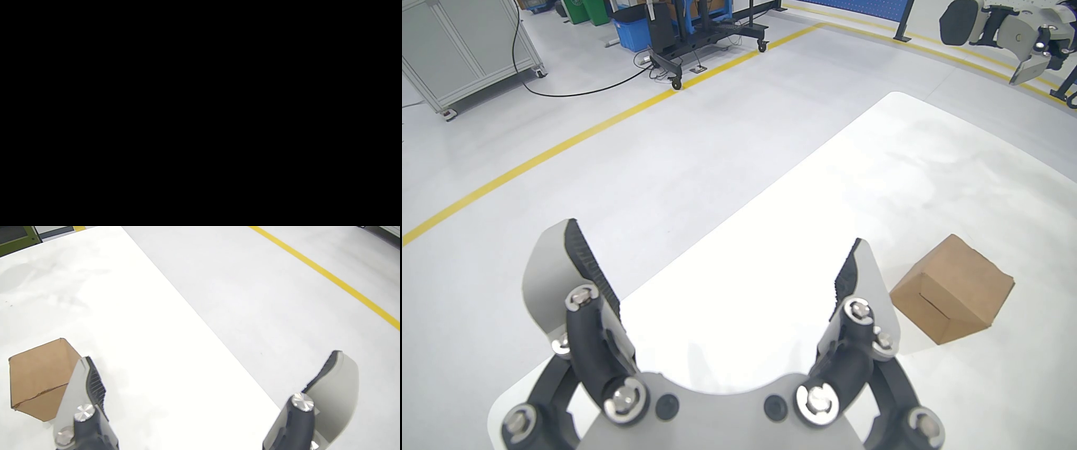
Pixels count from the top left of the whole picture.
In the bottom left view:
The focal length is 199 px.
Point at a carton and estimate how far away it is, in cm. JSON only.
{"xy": [40, 381], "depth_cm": 25.5}
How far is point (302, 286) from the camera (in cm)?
150.7
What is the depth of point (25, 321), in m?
0.40
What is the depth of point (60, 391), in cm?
26.1
